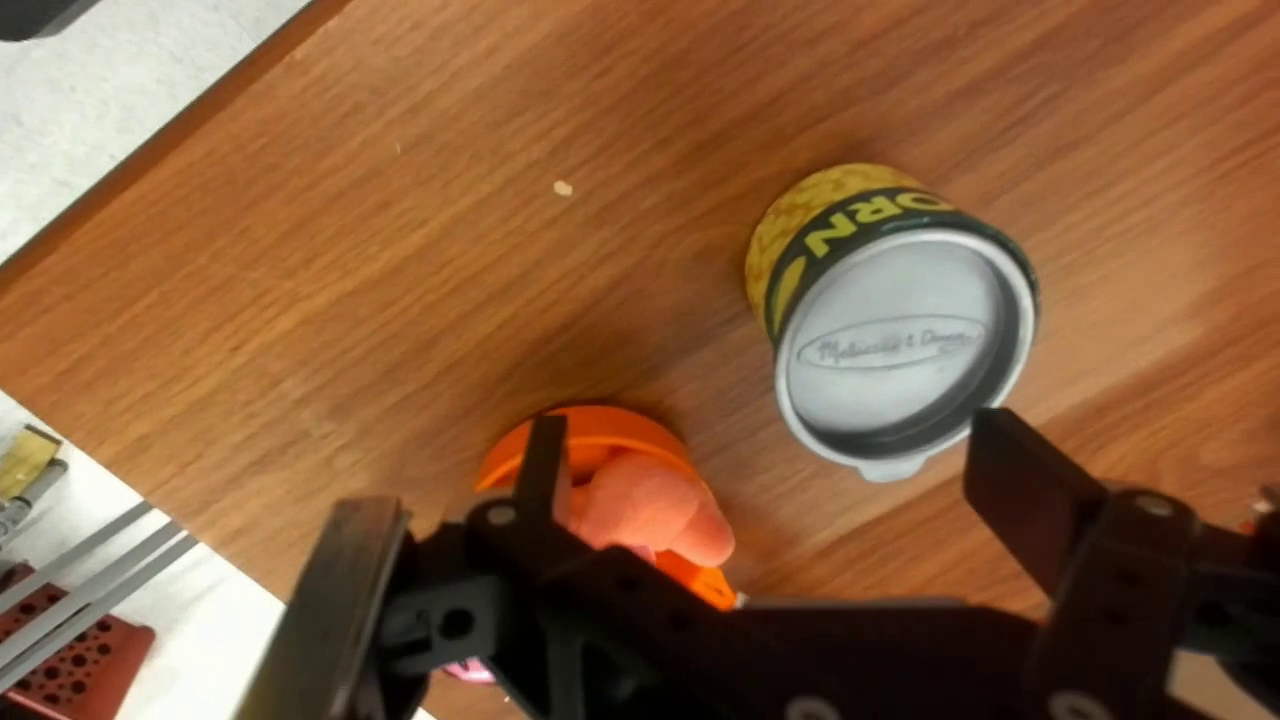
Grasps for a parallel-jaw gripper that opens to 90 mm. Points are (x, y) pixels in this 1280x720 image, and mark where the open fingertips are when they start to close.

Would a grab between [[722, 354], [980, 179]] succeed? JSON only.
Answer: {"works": true}

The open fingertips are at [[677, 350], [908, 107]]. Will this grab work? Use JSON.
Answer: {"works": false, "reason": "slips"}

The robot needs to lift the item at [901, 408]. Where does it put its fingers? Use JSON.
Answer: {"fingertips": [[738, 391], [999, 189]]}

